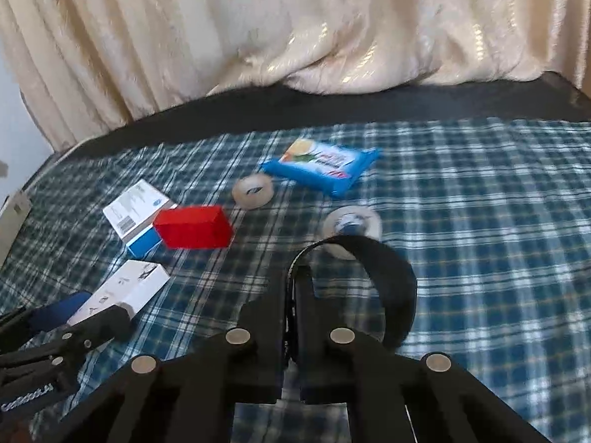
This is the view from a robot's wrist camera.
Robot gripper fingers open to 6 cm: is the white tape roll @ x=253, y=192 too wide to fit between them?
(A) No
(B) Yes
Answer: (A) No
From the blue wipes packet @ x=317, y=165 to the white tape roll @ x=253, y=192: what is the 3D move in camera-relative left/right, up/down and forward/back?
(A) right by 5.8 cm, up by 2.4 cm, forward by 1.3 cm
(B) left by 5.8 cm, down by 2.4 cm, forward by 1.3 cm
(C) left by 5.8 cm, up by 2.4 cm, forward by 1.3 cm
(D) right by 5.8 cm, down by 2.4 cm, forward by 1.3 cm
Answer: (B) left by 5.8 cm, down by 2.4 cm, forward by 1.3 cm
